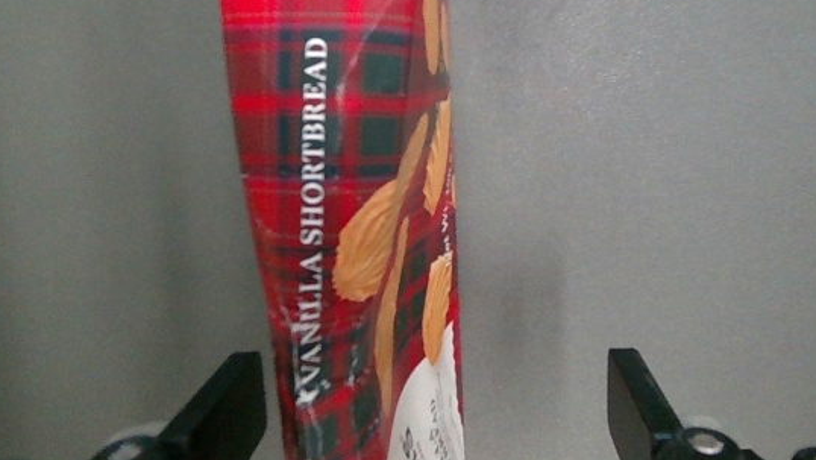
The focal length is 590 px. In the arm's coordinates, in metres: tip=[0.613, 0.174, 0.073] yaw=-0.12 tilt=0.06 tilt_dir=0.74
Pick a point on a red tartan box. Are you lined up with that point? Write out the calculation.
Red tartan box: pixel (334, 8)
Where the gripper would land: (433, 312)
Offset right in the picture ≈ -0.017 m
Offset up in the picture ≈ 0.089 m
Picture right, in the arm's axes = (cos(yaw), sin(yaw)) = (cos(-0.12), sin(-0.12)) = (0.993, -0.120)
Picture up, in the arm's axes = (-sin(yaw), cos(yaw)) = (0.120, 0.993)
Move = offset right × picture right + offset up × picture up = -0.017 × (0.993, -0.120) + 0.089 × (0.120, 0.993) = (-0.006, 0.090) m
New position = tip + move = (0.613, 0.174) + (-0.006, 0.090) = (0.607, 0.264) m
Distance to move = √((-0.006)² + 0.090²) = 0.090 m
Lined up (within 0.02 m)? 0.090 ≥ 0.02, so no
